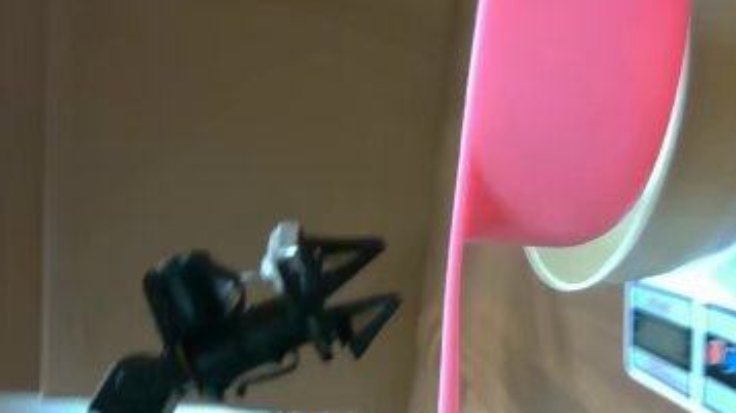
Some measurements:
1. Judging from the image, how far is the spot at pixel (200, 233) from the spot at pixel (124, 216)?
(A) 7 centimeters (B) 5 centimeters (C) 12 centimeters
(C)
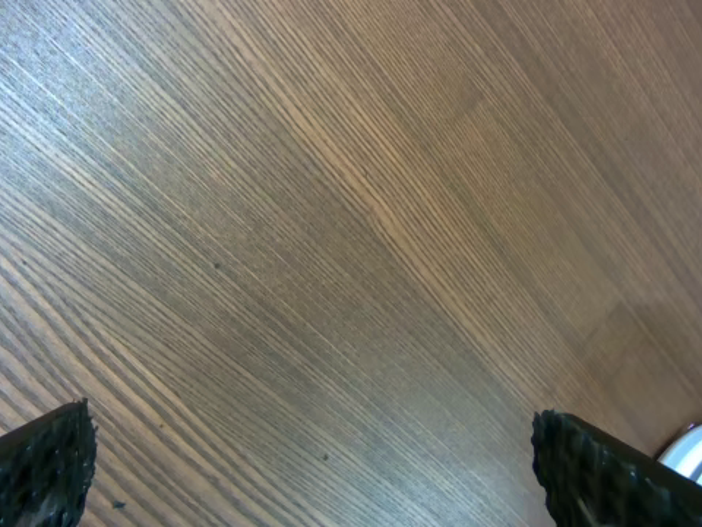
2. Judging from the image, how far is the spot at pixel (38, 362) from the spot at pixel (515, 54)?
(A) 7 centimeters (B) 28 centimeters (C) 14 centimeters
(B)
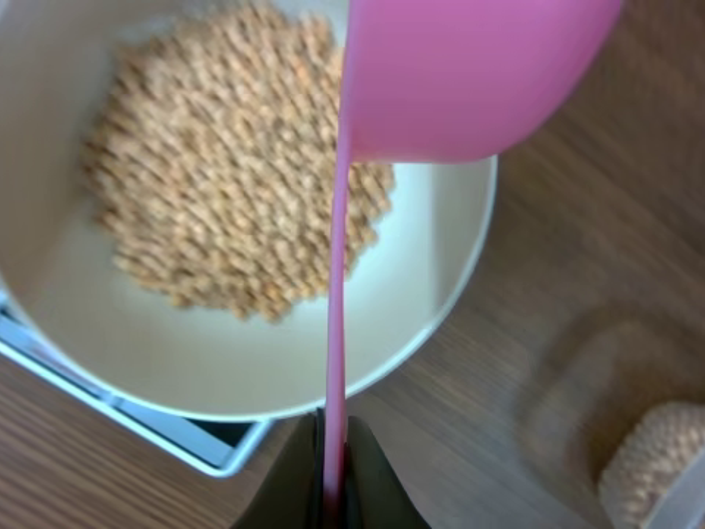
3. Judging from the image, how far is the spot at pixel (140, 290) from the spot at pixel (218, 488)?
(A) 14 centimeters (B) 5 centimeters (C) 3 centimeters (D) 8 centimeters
(A)
